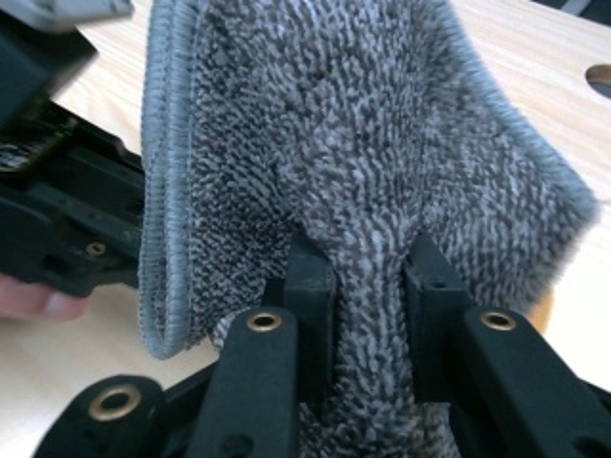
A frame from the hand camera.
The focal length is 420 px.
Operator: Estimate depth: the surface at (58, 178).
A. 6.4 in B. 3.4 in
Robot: A. 6.4 in
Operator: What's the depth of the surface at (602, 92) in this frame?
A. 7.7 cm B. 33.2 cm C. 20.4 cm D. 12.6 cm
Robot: B. 33.2 cm
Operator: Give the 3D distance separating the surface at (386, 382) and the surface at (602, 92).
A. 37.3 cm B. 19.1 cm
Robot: A. 37.3 cm
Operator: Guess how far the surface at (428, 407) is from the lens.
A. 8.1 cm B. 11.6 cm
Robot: A. 8.1 cm
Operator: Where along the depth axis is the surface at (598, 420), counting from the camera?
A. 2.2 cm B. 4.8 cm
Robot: B. 4.8 cm
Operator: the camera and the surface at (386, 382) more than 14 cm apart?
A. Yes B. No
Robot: B. No
